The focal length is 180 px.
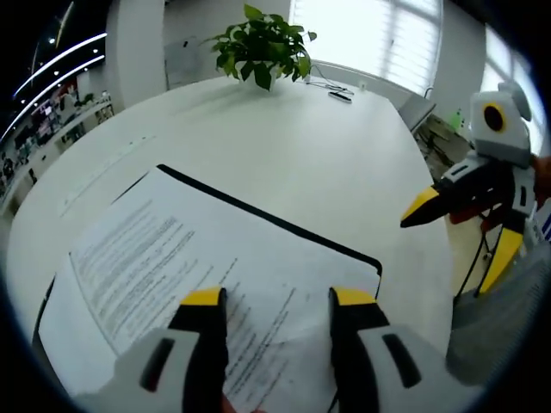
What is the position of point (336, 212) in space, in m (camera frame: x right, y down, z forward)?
(0.066, 0.006, 0.197)

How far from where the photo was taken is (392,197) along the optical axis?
0.225 m

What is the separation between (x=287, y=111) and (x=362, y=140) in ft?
0.681

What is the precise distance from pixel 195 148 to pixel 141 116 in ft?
1.346

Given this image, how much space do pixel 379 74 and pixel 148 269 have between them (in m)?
2.362

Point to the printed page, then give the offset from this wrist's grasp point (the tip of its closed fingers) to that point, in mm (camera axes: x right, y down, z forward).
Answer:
(172, 249), offset (-96, -20, 23)

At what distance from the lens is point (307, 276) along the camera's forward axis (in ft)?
0.431

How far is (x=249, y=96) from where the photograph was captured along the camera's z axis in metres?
0.525

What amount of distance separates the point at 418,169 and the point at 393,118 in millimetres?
461

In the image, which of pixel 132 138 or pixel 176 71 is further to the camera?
pixel 176 71

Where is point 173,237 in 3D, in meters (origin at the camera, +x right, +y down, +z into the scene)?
(-0.096, 0.028, 0.147)

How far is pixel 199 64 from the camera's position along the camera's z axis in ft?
6.514

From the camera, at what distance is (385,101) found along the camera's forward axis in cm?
93.6

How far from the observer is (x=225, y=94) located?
558mm

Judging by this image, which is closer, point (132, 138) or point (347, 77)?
point (132, 138)

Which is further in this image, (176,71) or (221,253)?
(176,71)

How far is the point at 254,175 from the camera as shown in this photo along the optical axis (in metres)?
0.229

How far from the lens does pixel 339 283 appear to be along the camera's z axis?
0.126m
